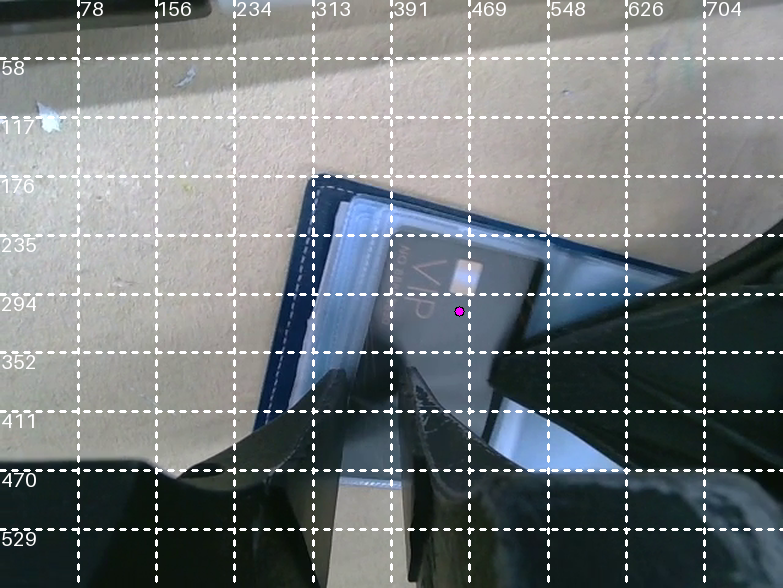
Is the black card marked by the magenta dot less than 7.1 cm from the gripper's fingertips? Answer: Yes
